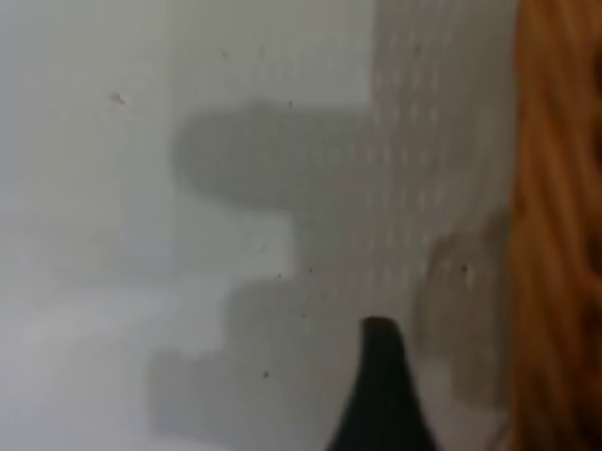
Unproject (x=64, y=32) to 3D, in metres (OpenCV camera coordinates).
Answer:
(-0.077, -0.064, 0.186)

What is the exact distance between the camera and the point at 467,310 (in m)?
0.18

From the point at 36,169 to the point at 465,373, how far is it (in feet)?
0.51

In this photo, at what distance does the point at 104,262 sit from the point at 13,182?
38 millimetres

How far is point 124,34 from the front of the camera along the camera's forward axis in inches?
7.31

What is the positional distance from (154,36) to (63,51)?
0.03 meters

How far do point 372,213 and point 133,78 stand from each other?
3.44 inches

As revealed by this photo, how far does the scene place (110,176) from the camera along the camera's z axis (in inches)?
7.20

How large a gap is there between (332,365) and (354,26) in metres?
0.11

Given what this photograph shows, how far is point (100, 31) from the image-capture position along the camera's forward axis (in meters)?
0.19

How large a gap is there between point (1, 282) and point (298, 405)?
0.330 feet

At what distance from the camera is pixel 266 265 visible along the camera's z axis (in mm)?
183

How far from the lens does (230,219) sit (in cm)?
18.3

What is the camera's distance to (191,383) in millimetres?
181

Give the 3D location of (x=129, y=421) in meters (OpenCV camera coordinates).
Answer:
(-0.055, 0.059, 0.181)

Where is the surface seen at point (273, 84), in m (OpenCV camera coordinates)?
(-0.011, -0.048, 0.185)

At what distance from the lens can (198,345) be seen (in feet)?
0.60

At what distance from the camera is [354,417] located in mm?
92
